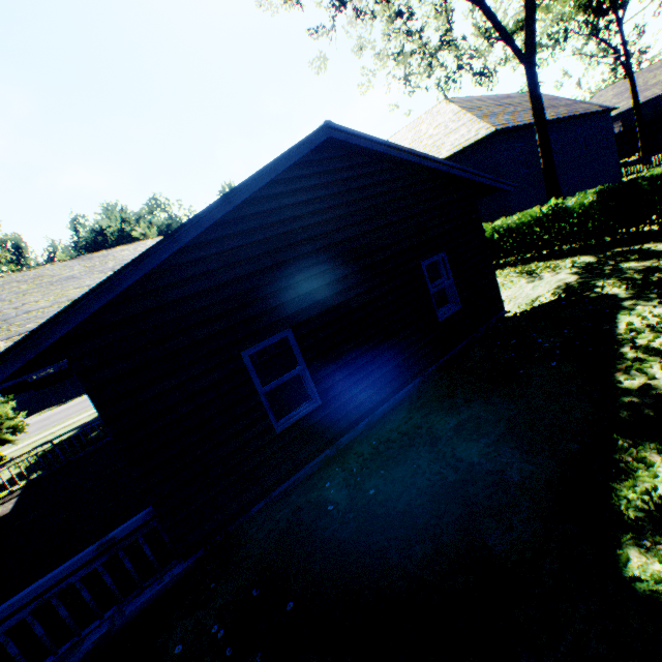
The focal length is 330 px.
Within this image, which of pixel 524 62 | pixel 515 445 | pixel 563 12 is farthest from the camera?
pixel 563 12

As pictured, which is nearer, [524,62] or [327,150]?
[327,150]

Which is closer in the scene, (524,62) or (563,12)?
(524,62)

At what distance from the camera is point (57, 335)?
3.83m

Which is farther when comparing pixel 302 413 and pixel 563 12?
pixel 563 12

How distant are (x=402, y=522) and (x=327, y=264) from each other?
4.61m

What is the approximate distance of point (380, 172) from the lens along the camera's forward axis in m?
7.51

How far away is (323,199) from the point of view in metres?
6.61

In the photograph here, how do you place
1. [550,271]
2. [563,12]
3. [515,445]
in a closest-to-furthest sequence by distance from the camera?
[515,445] → [550,271] → [563,12]

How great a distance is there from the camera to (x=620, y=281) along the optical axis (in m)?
8.06

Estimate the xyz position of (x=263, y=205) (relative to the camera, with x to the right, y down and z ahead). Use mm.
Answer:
(-1203, -2232, 5879)

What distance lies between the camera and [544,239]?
12.9 meters

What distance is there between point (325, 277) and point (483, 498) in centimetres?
448

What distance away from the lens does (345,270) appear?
22.5ft

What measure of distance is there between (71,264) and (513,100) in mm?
31884

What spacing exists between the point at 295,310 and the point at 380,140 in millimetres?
3897

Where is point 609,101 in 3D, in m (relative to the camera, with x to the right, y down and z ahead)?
(40.03, -32.90, 47.53)

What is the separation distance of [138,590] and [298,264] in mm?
5612

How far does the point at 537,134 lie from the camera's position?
567 inches

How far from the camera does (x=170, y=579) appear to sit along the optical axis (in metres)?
4.77

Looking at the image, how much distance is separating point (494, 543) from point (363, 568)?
135 centimetres

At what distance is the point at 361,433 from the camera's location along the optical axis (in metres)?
6.85

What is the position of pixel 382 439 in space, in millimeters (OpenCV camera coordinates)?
(937, 1979, 6059)
